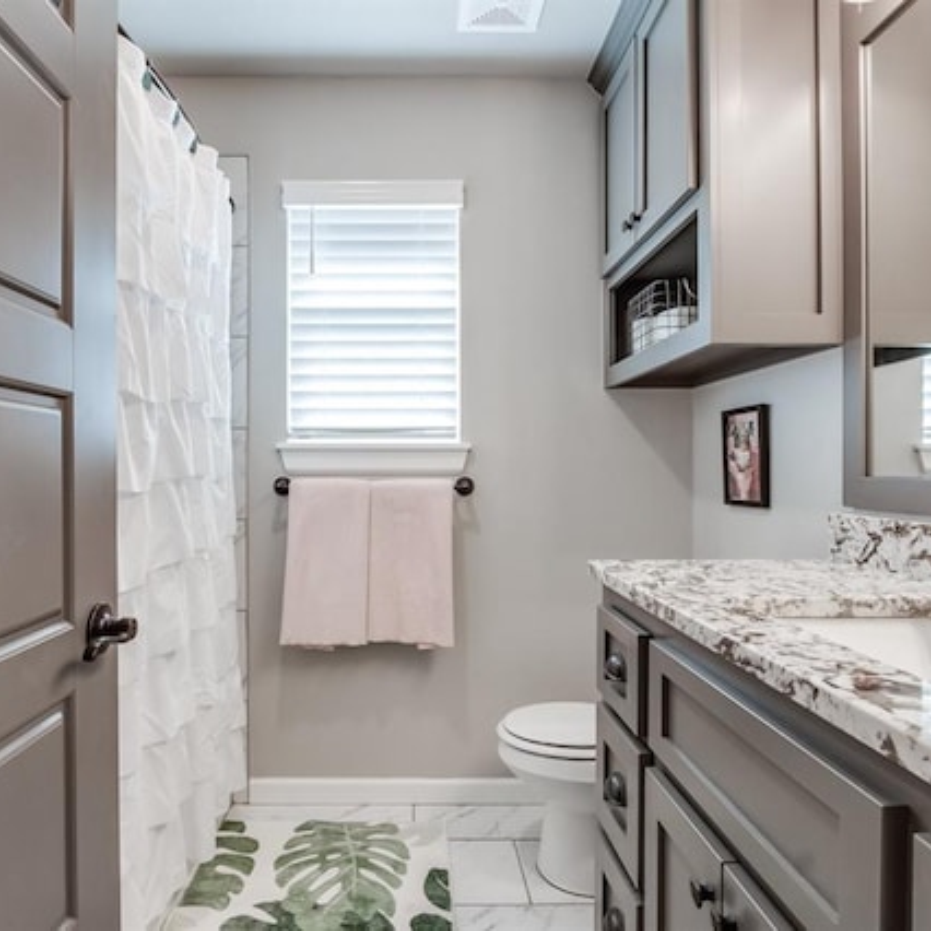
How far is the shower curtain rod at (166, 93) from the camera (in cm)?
157.2
